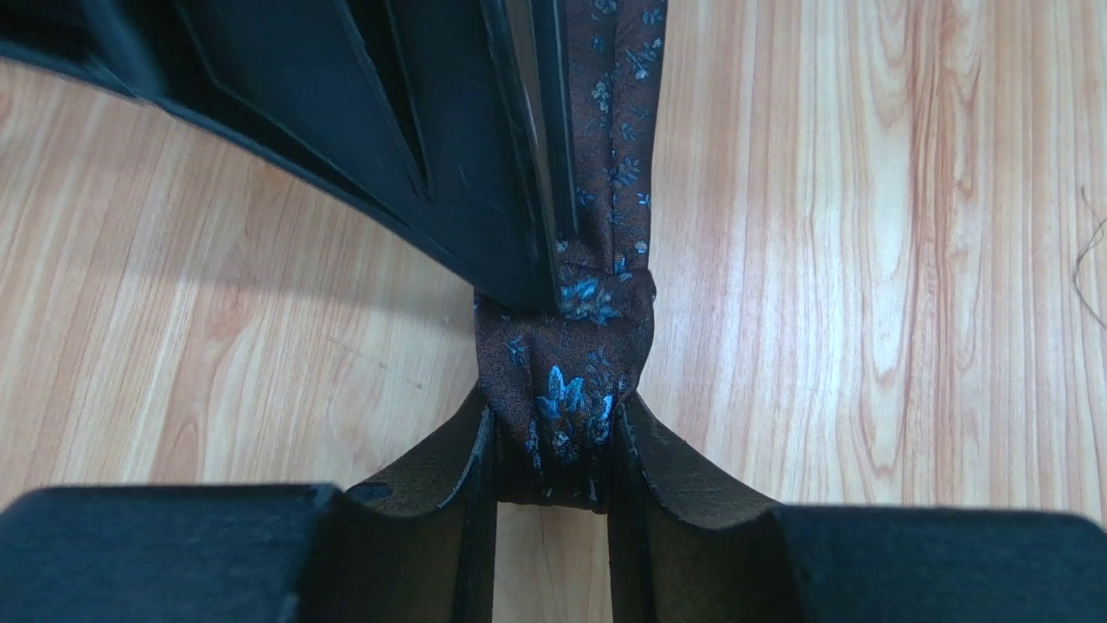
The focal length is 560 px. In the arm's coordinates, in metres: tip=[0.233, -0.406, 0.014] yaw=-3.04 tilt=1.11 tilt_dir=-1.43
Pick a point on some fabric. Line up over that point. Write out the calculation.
Fabric: pixel (559, 362)
Spot straight below the gripper: (558, 388)
Offset right in the image ≈ 0.002 m
Offset up in the image ≈ 0.003 m
Image right, in the arm's axes = (cos(yaw), sin(yaw)) = (cos(-3.04), sin(-3.04)) = (-0.995, -0.101)
Image up, in the arm's axes = (-sin(yaw), cos(yaw)) = (0.101, -0.995)
Move = offset right × image right + offset up × image up = 0.002 × (-0.995, -0.101) + 0.003 × (0.101, -0.995) = (-0.002, -0.003) m
Goal = tip + move = (0.233, -0.406) + (-0.002, -0.003) = (0.231, -0.409) m
Distance to move = √((-0.002)² + (-0.003)²) = 0.004 m
Lined up already (within 0.02 m)? 0.004 < 0.02, so yes
